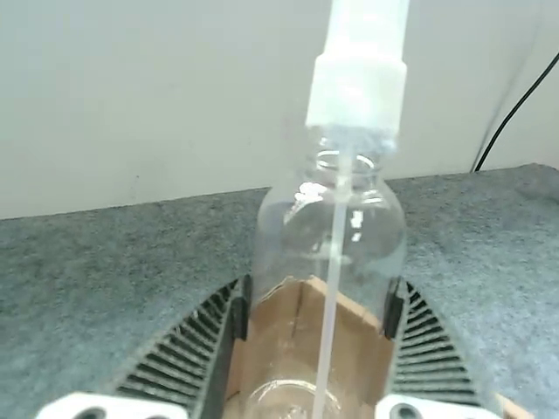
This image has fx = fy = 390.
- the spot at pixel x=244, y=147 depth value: 12 inches
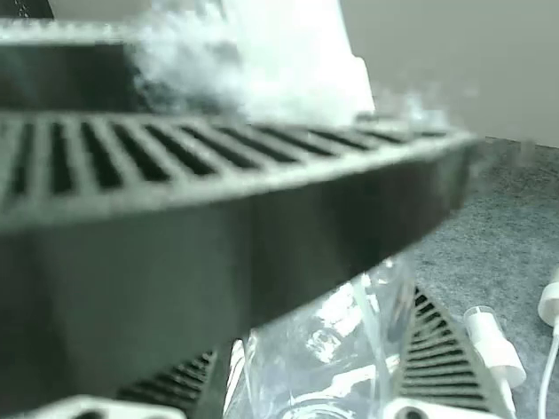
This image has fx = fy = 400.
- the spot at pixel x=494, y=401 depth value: 3 inches
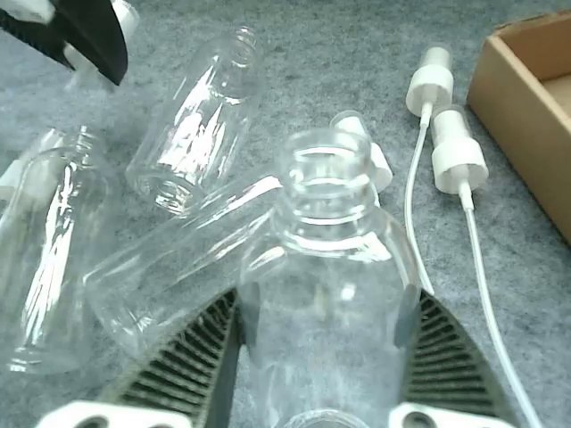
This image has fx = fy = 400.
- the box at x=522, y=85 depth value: 7 inches
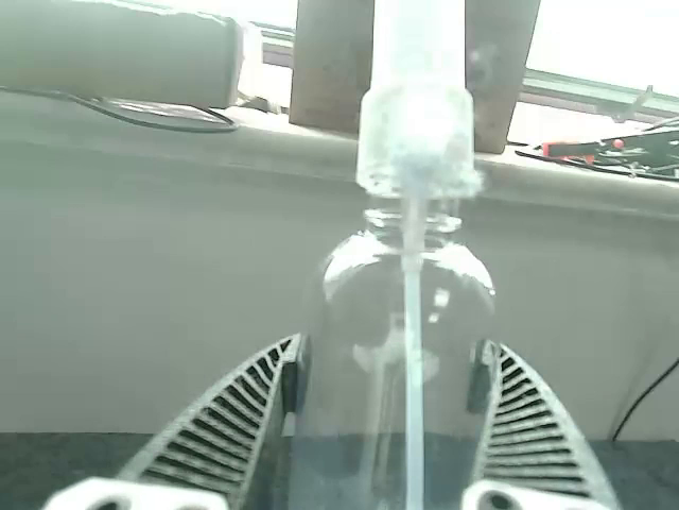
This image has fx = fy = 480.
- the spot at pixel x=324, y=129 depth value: 14 inches
